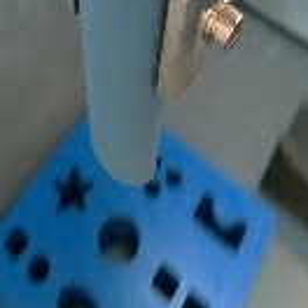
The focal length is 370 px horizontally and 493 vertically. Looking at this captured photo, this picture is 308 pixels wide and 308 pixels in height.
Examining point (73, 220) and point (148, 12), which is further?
point (73, 220)

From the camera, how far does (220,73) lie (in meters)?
0.563

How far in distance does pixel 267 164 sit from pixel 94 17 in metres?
0.362

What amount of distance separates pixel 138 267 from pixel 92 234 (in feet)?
0.175

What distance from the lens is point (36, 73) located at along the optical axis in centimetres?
44.1

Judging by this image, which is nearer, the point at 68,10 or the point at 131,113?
the point at 131,113

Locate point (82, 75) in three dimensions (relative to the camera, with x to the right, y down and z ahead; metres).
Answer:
(-0.096, -0.079, 0.484)

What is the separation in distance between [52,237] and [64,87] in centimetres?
16.0

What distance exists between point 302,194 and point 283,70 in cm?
18.9

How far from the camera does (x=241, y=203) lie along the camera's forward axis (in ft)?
1.347

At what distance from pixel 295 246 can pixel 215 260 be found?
0.404ft

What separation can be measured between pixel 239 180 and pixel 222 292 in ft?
0.471

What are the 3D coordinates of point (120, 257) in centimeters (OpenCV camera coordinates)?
(-3.9, 8.8, 42.2)

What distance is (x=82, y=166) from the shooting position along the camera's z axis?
412 millimetres

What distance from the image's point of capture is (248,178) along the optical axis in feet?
1.595

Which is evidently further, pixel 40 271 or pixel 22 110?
pixel 22 110

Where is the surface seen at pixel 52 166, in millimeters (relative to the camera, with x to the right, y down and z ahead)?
(-115, 11, 407)

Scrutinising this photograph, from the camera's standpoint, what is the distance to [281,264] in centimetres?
44.0

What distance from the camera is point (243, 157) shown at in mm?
499

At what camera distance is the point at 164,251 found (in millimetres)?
378

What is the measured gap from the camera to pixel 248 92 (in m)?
0.551

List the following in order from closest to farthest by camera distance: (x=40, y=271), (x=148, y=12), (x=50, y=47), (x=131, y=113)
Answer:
(x=148, y=12), (x=131, y=113), (x=40, y=271), (x=50, y=47)

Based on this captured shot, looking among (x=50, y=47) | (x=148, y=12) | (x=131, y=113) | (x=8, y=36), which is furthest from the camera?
(x=50, y=47)
